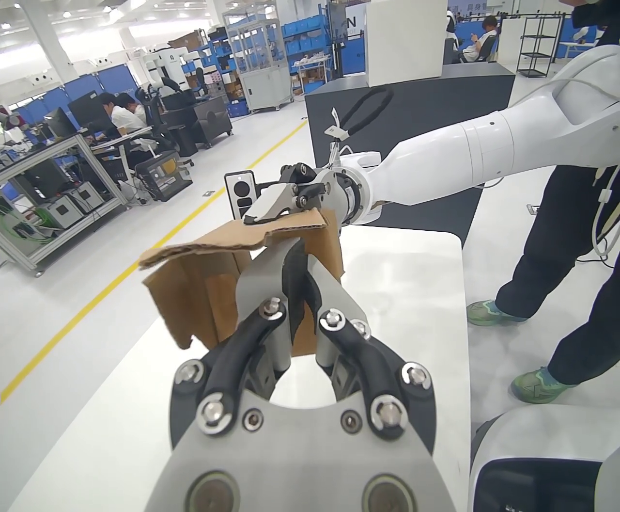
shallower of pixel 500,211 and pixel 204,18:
Pixel 500,211
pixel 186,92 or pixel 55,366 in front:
Pixel 55,366
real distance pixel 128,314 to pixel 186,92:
13 feet
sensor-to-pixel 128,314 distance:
5 feet
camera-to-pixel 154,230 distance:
7 feet
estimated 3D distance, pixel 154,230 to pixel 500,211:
9 feet
